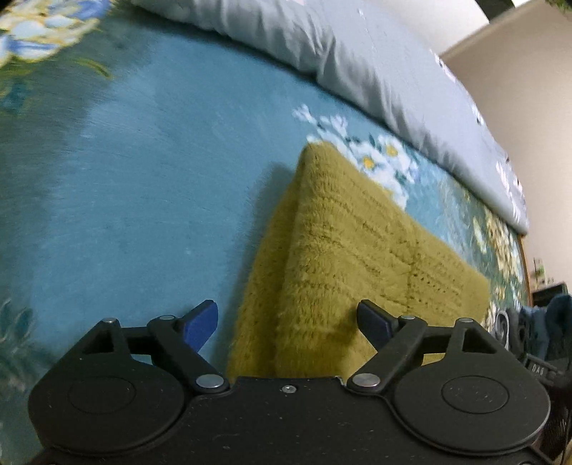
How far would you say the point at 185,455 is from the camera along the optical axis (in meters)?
0.035

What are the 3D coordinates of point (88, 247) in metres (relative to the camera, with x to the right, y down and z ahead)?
(-0.125, 0.006, 0.131)

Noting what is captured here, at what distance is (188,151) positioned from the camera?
19.2 centimetres

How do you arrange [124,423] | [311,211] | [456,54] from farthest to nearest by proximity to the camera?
[456,54]
[311,211]
[124,423]

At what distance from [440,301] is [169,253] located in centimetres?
22.5

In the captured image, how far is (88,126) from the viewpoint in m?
0.147

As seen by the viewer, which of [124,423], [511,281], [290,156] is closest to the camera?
[124,423]

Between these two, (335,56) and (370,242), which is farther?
(335,56)

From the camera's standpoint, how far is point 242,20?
21.8 cm

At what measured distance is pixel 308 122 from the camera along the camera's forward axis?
0.287 m

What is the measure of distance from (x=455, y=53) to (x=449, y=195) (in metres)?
3.383

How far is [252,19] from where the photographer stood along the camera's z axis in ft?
0.719

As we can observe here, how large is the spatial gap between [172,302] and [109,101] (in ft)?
0.559

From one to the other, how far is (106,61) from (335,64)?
0.883ft

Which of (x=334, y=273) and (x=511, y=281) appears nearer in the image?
(x=334, y=273)

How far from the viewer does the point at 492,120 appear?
193.3 cm

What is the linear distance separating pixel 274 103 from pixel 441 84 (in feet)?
2.465

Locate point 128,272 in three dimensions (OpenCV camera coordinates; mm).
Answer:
(-100, 21, 143)

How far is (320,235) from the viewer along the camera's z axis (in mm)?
163

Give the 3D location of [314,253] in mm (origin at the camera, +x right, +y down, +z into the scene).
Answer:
(14, 9, 157)

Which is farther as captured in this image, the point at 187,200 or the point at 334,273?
the point at 187,200

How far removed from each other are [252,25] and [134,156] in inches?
7.89

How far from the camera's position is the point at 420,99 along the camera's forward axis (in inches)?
16.87
